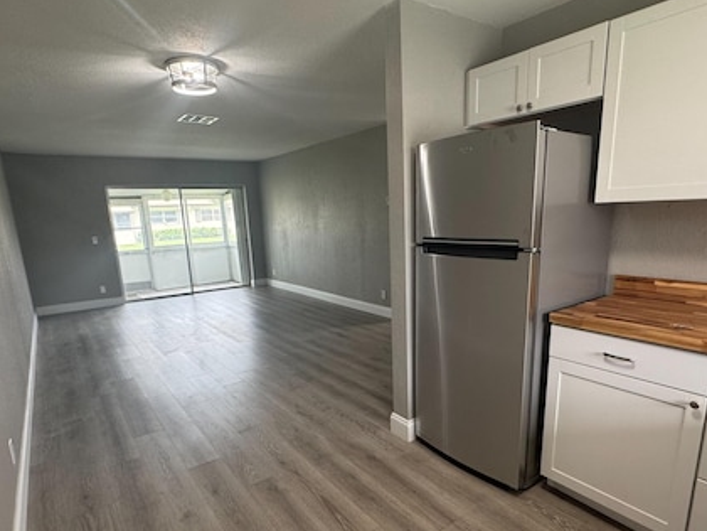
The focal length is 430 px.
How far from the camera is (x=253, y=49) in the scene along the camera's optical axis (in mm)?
2895

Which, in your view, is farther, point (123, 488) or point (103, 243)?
point (103, 243)

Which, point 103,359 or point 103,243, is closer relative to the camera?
point 103,359

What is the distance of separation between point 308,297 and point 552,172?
5.72 m

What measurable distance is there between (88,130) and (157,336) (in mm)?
2418

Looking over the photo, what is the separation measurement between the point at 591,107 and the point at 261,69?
2.21 metres

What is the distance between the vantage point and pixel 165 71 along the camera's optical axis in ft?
10.5

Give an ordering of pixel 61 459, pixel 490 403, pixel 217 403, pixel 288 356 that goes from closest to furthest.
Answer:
pixel 490 403 < pixel 61 459 < pixel 217 403 < pixel 288 356

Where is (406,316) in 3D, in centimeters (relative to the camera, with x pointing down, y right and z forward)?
(31, 31, 244)

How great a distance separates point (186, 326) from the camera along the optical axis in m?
5.57

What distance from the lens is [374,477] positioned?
7.07 ft

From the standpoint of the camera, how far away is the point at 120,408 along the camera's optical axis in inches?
122

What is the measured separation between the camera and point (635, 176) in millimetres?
1841

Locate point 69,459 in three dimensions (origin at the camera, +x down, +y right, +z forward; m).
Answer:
(1.16, -1.69, 2.43)

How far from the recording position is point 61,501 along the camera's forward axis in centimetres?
204

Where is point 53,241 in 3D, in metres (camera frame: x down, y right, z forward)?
(-0.30, -4.53, 6.58)

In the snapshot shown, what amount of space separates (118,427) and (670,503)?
3.11 metres

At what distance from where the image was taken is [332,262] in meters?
6.68

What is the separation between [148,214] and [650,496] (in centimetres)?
830

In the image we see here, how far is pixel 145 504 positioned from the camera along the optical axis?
1999mm

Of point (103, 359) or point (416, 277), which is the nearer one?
point (416, 277)

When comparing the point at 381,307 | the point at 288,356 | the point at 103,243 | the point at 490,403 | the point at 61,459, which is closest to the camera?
the point at 490,403

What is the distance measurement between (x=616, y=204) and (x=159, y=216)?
7.71 m
